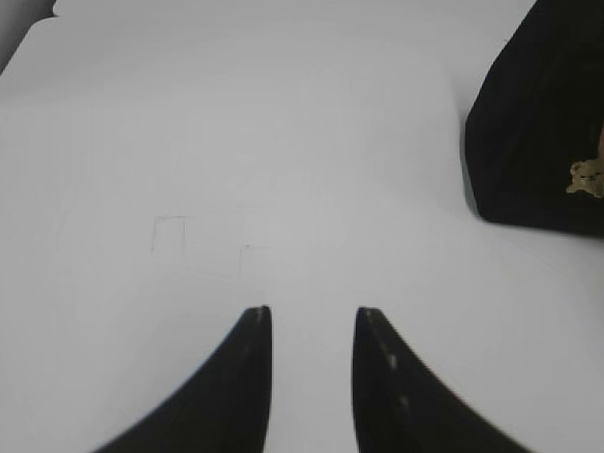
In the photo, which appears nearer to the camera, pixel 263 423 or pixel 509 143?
pixel 263 423

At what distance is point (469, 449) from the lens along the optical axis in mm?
67

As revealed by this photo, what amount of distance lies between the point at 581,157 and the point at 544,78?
0.182 feet

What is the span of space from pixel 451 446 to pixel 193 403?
37 millimetres

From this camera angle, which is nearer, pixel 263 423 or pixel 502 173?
pixel 263 423

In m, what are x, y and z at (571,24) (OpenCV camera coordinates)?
(0.141, -0.106, 0.263)

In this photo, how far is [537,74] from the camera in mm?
285

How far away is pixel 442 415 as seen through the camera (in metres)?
0.076

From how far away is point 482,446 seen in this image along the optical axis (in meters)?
0.068

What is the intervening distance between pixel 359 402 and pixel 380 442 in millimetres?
22

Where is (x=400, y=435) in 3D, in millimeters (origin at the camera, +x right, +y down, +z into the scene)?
(14, 29, 72)

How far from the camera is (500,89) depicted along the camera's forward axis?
0.335 m

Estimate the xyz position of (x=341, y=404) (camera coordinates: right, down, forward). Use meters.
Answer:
(0.020, 0.090, 0.261)

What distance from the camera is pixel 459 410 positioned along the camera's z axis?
77 millimetres

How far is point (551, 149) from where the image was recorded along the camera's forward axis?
301 mm

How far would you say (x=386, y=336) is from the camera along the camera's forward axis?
101 millimetres

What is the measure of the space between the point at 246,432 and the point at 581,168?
0.290 meters

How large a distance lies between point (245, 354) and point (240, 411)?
1.6 cm

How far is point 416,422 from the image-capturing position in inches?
2.91

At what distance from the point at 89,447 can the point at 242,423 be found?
204 mm
